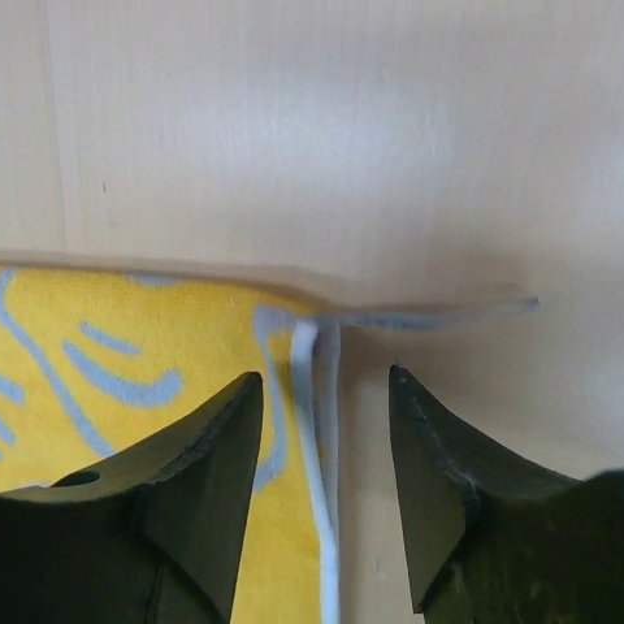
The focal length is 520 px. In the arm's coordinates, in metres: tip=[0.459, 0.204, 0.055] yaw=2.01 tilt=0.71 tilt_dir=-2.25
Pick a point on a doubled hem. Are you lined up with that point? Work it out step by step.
Doubled hem: pixel (321, 391)
Where the gripper would land if lowered straight down: (340, 368)
Error right in the image ≈ -0.006 m
Error up in the image ≈ -0.008 m
Image right, in the arm's axes = (cos(yaw), sin(yaw)) = (cos(2.01), sin(2.01)) = (-0.425, 0.905)
Image up, in the arm's axes = (-sin(yaw), cos(yaw)) = (-0.905, -0.425)
Move = error right × image right + error up × image up = -0.006 × (-0.425, 0.905) + (-0.008) × (-0.905, -0.425) = (0.010, -0.002) m
Goal = tip + move = (0.459, 0.204) + (0.010, -0.002) = (0.469, 0.202) m
Length of the move = √(0.010² + (-0.002)²) = 0.010 m
Lined up (within 0.02 m)? 0.010 < 0.02, so yes
